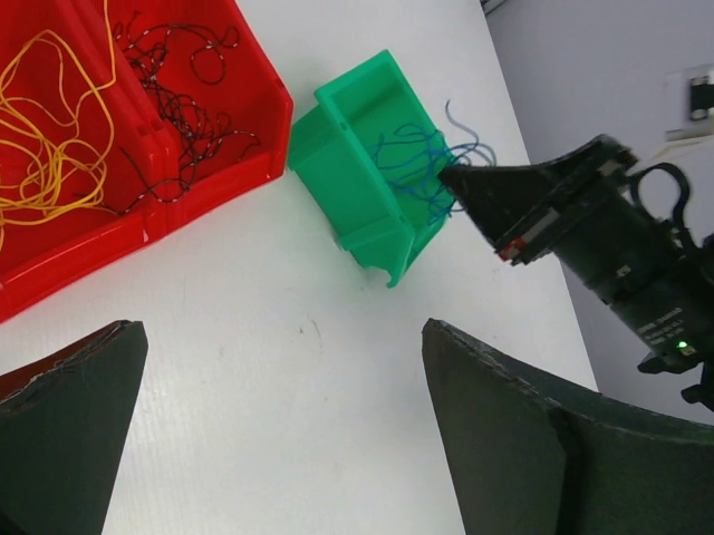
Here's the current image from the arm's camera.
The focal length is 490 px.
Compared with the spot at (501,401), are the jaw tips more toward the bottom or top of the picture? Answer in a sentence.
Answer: The jaw tips are nearer the top of the picture than the spot at (501,401).
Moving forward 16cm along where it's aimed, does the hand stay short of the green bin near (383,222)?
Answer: Yes.
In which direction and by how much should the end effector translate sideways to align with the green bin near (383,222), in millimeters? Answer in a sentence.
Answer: Centering the tool tip on the green bin near (383,222) calls for a sideways translation of 81mm right.
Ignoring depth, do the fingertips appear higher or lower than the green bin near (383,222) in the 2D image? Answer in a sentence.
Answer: In the 2D image, the fingertips appear lower than the green bin near (383,222).
